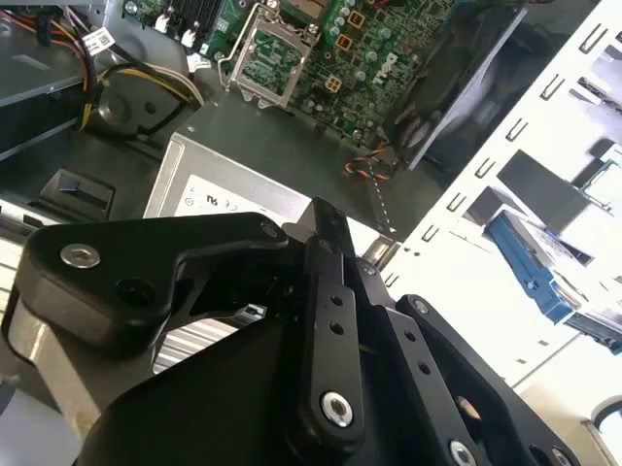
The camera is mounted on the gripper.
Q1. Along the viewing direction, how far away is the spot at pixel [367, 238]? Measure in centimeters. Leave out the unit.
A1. 23.2

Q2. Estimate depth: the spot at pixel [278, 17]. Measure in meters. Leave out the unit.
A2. 0.291

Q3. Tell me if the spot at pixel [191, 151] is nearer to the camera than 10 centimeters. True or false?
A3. false

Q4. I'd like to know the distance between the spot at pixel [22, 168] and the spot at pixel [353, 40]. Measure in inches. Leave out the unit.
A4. 10.0

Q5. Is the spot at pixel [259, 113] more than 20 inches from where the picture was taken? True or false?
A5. false

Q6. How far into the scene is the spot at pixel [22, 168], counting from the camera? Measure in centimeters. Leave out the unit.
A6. 24.6

